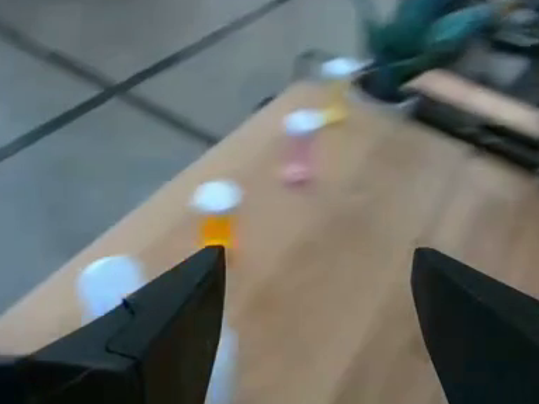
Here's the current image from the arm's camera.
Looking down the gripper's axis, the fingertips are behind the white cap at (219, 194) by 173 mm.
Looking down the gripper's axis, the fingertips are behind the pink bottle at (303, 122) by 255 mm.
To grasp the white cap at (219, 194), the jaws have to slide left.
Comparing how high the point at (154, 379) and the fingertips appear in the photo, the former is lower.
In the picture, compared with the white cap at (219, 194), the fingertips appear lower.
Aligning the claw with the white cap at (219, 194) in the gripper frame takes 53 mm left and 45 mm down.
